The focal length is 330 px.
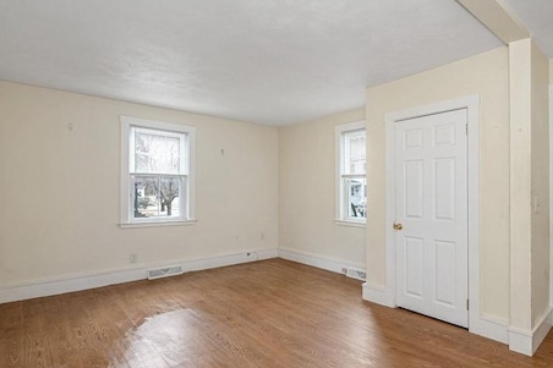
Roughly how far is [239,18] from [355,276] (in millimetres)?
3780

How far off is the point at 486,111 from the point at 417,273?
1.74 metres

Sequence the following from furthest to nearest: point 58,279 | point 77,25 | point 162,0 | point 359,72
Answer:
point 58,279
point 359,72
point 77,25
point 162,0

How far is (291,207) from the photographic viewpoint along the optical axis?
6.23 meters

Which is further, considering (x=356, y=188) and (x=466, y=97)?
(x=356, y=188)

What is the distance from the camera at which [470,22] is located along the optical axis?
2.33 metres

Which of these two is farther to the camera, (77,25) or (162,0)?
(77,25)

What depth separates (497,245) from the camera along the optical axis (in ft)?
8.71

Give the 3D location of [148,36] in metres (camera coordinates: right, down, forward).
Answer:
(-1.01, -1.20, 2.90)

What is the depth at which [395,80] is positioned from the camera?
3563mm

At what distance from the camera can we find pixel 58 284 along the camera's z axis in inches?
177

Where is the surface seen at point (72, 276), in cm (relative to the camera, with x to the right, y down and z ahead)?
(-256, 121, 460)

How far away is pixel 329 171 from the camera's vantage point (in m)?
5.41

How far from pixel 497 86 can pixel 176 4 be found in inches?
105

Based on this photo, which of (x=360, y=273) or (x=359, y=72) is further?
(x=360, y=273)

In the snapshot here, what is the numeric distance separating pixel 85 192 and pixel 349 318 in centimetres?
378

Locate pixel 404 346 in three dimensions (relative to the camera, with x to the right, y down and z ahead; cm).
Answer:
(109, 138, 260)

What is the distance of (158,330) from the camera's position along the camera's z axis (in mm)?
3213

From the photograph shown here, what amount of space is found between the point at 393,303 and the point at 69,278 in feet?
13.3

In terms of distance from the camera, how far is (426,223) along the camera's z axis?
323cm

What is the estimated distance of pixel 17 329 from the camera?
3393 millimetres

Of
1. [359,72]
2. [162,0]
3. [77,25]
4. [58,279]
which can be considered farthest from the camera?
[58,279]

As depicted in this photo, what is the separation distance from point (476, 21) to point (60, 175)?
16.1ft
